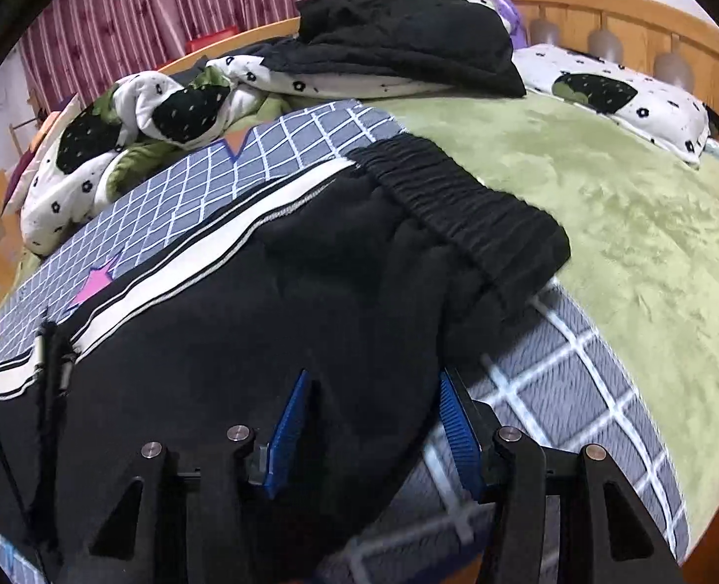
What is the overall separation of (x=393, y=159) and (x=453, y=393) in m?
0.134

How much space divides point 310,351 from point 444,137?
0.311 meters

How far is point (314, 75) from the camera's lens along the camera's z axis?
479 mm

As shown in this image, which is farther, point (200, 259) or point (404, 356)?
point (200, 259)

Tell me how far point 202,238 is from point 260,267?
0.079 m

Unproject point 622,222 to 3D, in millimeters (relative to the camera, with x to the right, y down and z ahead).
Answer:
(212, -58, 173)

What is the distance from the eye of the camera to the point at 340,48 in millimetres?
453

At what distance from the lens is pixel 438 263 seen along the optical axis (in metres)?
0.125

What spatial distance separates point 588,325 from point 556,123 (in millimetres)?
403

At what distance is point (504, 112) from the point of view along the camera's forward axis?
1.284ft

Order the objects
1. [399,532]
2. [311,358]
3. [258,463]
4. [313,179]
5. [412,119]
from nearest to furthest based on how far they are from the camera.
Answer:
[258,463] < [399,532] < [311,358] < [313,179] < [412,119]

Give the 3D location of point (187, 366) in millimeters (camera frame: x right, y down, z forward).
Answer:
(-93, 39, 142)

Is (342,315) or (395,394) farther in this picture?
(342,315)

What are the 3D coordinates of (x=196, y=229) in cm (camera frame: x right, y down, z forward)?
(-13.5, -5.2, 22.3)

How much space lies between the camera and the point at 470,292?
118 millimetres

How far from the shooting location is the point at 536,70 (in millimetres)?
521

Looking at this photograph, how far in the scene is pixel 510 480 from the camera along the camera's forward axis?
5.6cm

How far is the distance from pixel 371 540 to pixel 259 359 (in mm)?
95

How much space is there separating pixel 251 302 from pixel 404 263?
8.4 centimetres

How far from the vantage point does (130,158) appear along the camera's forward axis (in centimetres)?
43.6

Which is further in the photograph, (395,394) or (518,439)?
(395,394)

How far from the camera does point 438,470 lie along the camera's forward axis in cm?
10.3

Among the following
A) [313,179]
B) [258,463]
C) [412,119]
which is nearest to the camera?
[258,463]
